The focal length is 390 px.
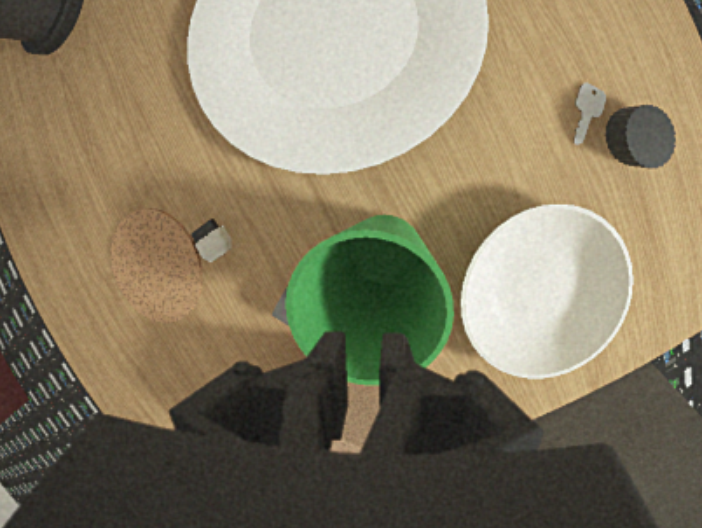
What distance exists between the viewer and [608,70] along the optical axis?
0.207 m

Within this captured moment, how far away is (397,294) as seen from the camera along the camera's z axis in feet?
0.834

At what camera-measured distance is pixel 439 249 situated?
26.5 cm

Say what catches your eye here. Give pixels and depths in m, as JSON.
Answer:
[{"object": "coaster", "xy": [156, 264], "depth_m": 0.300}, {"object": "plug", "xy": [212, 240], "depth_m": 0.275}, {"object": "cap", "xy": [641, 137], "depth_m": 0.191}, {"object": "bowl", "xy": [547, 291], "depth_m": 0.257}, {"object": "cup", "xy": [371, 294], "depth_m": 0.258}, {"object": "key", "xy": [587, 109], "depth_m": 0.216}]

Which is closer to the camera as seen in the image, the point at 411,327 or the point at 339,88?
the point at 411,327

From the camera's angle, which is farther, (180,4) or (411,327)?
(180,4)

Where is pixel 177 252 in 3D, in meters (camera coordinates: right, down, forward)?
(-0.142, -0.010, 0.294)

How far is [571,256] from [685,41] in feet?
0.685

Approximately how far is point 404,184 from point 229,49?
15.9 cm

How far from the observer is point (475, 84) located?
0.229 m

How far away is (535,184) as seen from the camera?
0.241 meters

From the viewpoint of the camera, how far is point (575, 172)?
0.765 ft

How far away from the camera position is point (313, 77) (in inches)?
9.48

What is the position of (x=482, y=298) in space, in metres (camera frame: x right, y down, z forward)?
(0.092, 0.024, 0.258)

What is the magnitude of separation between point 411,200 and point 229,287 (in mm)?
157

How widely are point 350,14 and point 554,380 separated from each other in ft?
1.058

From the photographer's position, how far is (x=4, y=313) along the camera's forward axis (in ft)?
4.646
